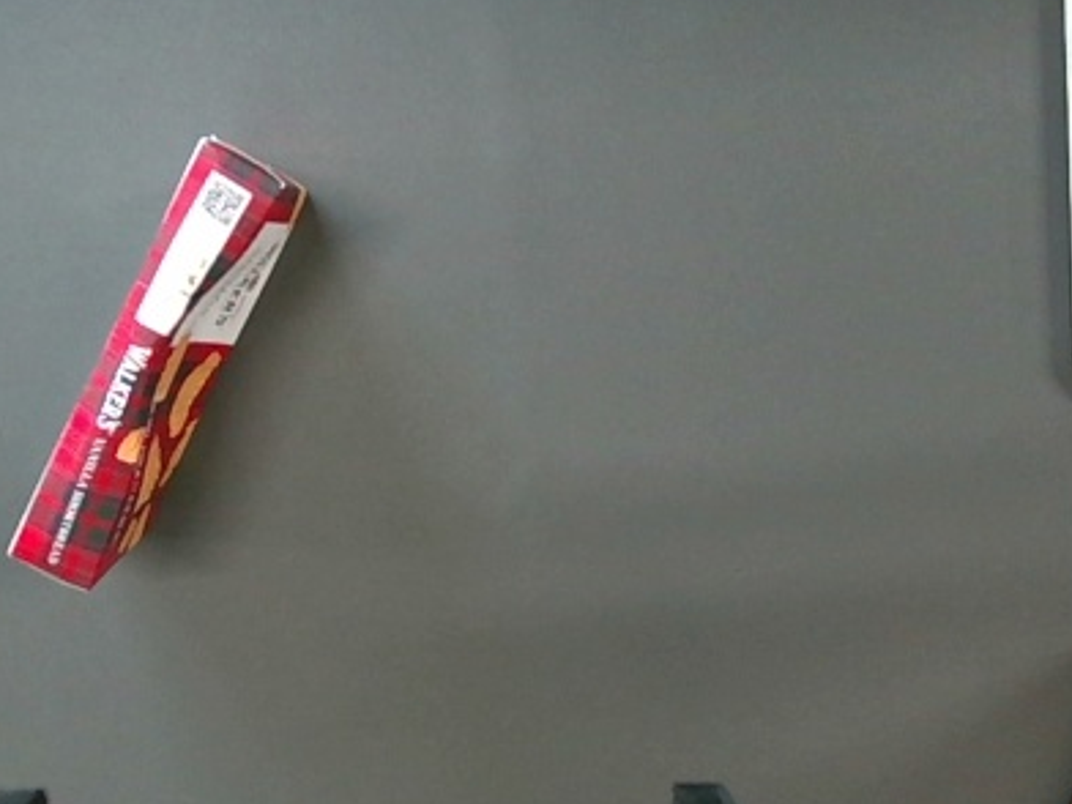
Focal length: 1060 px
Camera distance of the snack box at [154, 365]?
It's roughly 46.5 centimeters from the lens.
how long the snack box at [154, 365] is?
It's about 21.2 centimeters long.
